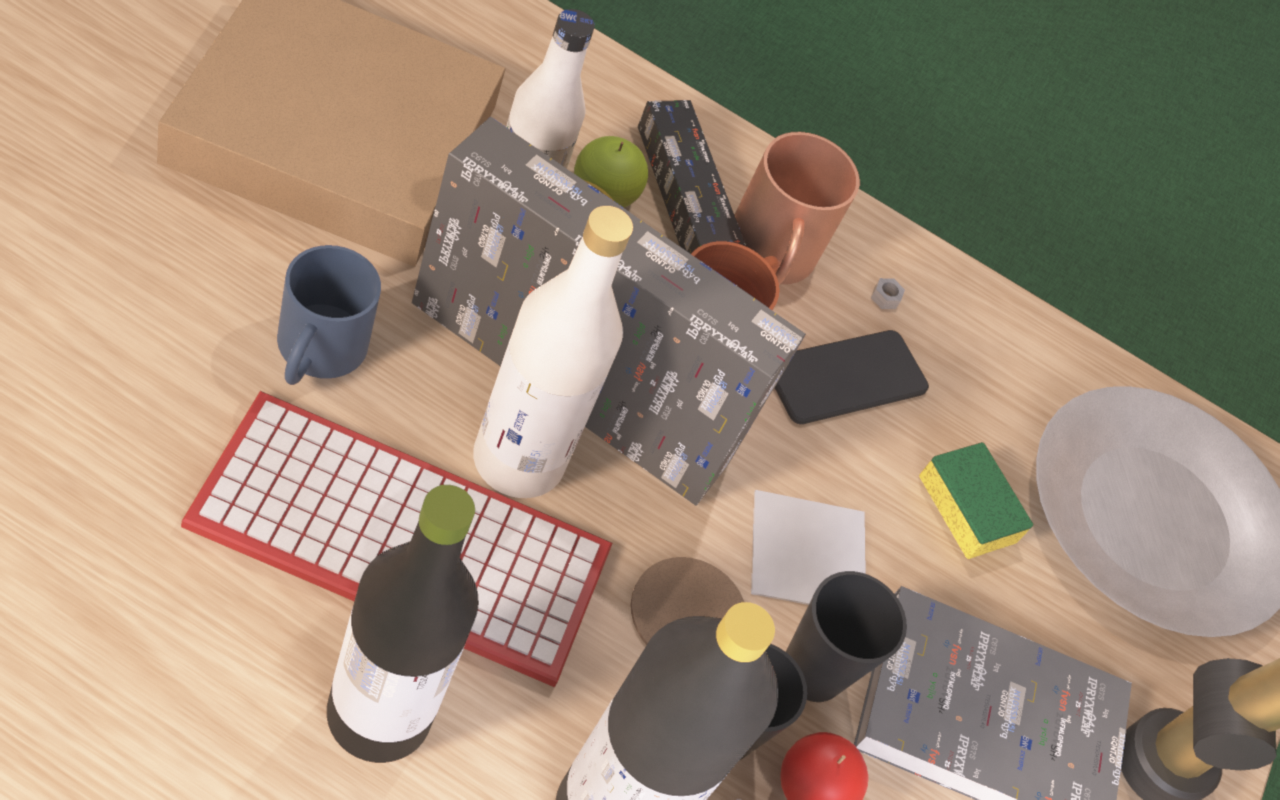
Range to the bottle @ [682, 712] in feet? approximately 3.1 ft
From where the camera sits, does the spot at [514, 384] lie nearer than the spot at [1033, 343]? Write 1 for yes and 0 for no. 1
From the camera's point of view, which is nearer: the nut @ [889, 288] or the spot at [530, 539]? the spot at [530, 539]
